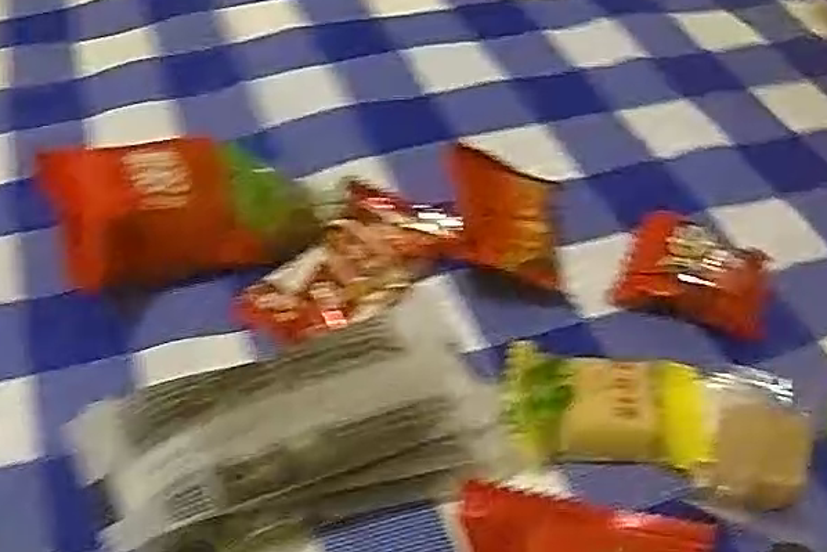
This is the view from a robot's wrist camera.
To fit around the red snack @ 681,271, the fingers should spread 24mm.
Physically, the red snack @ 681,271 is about 38mm in length.
